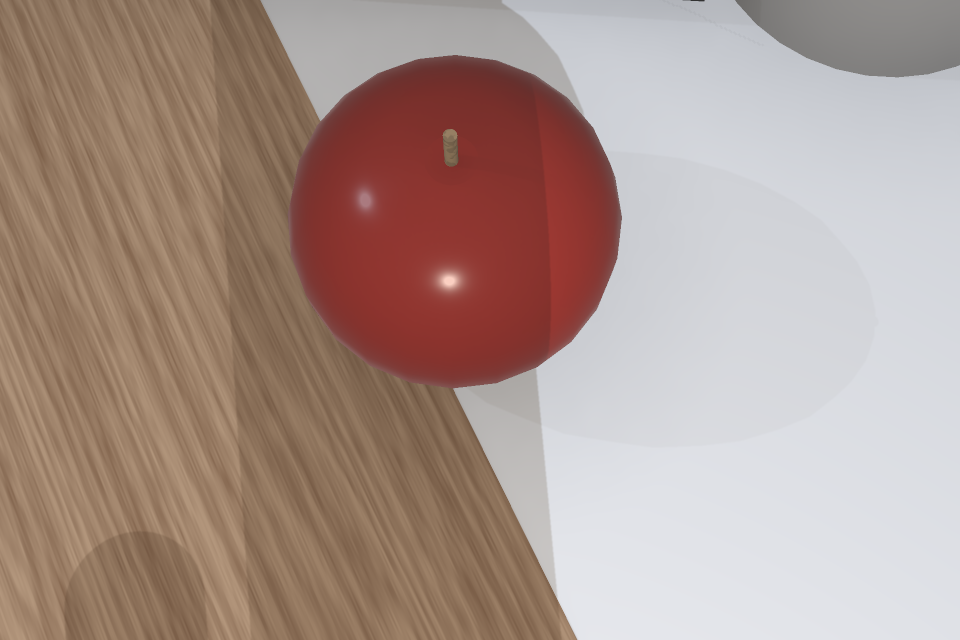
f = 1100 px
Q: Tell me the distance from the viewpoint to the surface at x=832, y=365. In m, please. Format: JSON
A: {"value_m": 0.254}
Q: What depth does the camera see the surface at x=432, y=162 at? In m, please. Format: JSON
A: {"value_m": 0.199}
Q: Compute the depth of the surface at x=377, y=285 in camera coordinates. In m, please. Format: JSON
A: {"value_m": 0.202}
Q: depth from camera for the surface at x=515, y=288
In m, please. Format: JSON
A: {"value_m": 0.201}
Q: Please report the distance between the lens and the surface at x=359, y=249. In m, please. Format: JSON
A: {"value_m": 0.201}
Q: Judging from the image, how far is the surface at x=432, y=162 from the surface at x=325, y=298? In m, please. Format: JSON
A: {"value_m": 0.035}
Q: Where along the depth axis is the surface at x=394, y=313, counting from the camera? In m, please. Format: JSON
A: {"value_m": 0.203}
